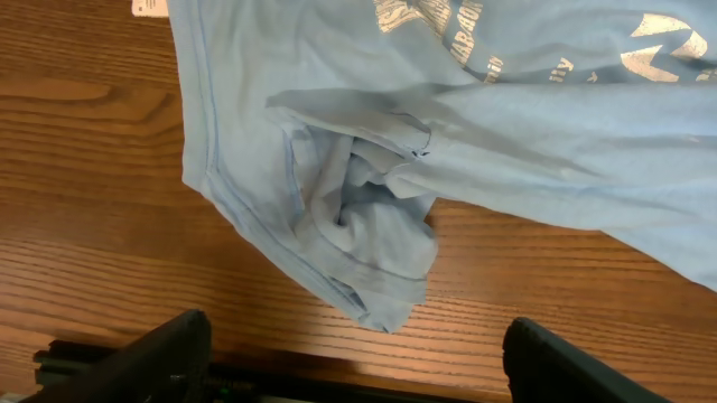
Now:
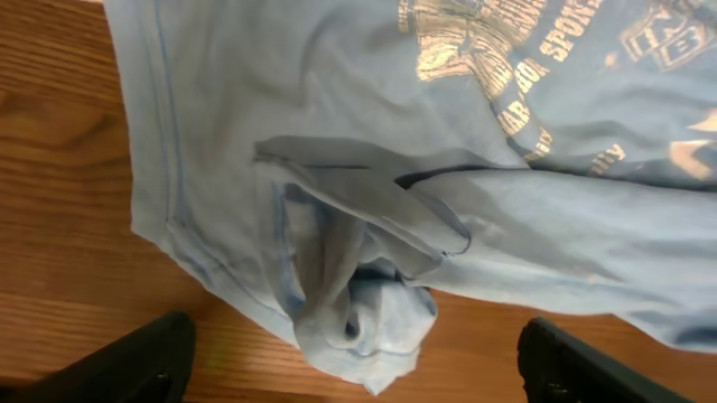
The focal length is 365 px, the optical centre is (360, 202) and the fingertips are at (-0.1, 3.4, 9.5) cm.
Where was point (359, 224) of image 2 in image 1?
[343, 139]
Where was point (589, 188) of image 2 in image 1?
[540, 90]
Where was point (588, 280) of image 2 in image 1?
[564, 176]
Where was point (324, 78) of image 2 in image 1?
[311, 41]
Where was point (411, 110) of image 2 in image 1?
[379, 55]
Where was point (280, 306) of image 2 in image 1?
[294, 238]
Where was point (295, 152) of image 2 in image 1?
[297, 101]
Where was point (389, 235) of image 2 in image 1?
[367, 144]
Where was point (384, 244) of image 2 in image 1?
[367, 157]
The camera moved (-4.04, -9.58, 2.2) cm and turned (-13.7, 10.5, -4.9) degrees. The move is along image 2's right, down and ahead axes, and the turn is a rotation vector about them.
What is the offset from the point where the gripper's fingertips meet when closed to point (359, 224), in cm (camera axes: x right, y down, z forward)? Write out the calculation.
In image 1: (343, 139)
Lens distortion: small
With the camera's turn undone = (343, 139) rotated by (13.7, -10.5, 4.9) degrees = (281, 36)
Parallax in y = 36 - 224 = -188 px
Pixels from centre = 36 - 202 = -166 px
Depth = (focal length * move down - pixels from centre * move ahead) / parallax = (365 * (-9.58) - (-166) * 2.2) / (-188) = (-3496.7 - (-365.2)) / (-188) = -3131.5 / (-188) = 16.7 cm
Right of the camera = (x - centre x) * depth / focal length = (359 - 360) * 16.7 / 365 = 0.0 cm
Down from the camera = (y - centre y) * depth / focal length = (224 - 202) * 16.7 / 365 = 1.0 cm
Offset = (right, down, depth) - fingertips = (0.0, 1.0, 16.7) - (-0.1, 3.4, 9.5) = (0.1, -2.4, 7.2) cm
Is that point where the fingertips would close? no
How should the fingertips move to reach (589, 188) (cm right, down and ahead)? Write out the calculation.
In image 1: (540, 90)
Lens distortion: small
With the camera's turn undone = (540, 90) rotated by (13.7, -10.5, 4.9) degrees = (489, 12)
Parallax in y = 12 - 188 = -176 px
Pixels from centre = 12 - 202 = -190 px
Depth = (focal length * move down - pixels from centre * move ahead) / parallax = (365 * (-9.58) - (-190) * 2.2) / (-176) = (-3496.7 - (-418)) / (-176) = -3078.7 / (-176) = 17.5 cm
Right of the camera = (x - centre x) * depth / focal length = (589 - 360) * 17.5 / 365 = 11.0 cm
Down from the camera = (y - centre y) * depth / focal length = (188 - 202) * 17.5 / 365 = -0.7 cm
Offset = (right, down, depth) - fingertips = (11.0, -0.7, 17.5) - (-0.1, 3.4, 9.5) = (11.1, -4.1, 8.0) cm
Is that point where the fingertips would close? no
